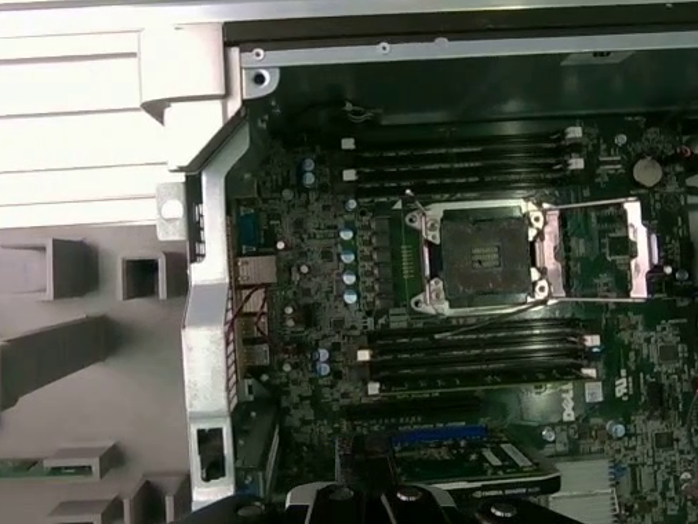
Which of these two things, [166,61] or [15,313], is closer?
[166,61]

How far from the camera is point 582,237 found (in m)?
0.373

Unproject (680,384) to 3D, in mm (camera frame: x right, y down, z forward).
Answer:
(224, 82, 377)

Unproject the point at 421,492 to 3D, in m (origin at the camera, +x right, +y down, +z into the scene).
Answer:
(0.015, 0.048, 0.116)

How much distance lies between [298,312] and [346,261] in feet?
0.153

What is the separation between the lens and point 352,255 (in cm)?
35.5

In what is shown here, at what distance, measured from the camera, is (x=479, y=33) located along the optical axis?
215 millimetres

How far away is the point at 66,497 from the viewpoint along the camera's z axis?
0.366 m

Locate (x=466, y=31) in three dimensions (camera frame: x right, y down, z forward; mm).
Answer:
(47, -92, 215)

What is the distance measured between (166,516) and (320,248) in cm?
20.3

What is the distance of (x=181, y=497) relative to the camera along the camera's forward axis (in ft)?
1.174

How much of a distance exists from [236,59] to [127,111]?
19.9 centimetres

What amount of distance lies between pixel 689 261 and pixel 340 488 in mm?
353

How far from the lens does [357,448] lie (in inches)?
6.02

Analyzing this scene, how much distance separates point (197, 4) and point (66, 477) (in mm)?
330

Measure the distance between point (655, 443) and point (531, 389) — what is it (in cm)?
9.2

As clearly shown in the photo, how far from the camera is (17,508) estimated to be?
0.365 m

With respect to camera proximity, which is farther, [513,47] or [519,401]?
[519,401]

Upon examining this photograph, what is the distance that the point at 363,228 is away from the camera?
0.363 metres

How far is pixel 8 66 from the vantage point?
36.9 cm
